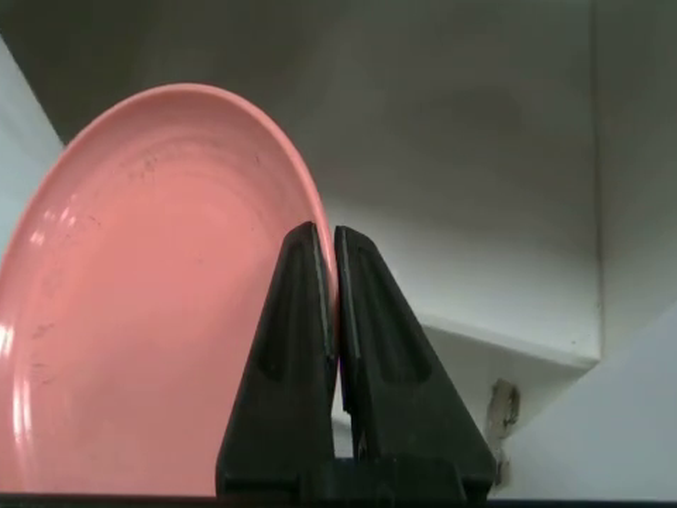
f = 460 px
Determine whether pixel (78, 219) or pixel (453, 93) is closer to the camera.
Pixel (78, 219).

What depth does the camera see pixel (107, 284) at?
Approximately 18.1 cm.

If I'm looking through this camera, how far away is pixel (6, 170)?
Approximately 30.5 cm.

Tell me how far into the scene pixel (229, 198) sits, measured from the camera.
Approximately 16.0 cm.

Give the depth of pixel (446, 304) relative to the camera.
Approximately 36.0 cm.

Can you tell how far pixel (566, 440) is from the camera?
Approximately 32.2 cm.

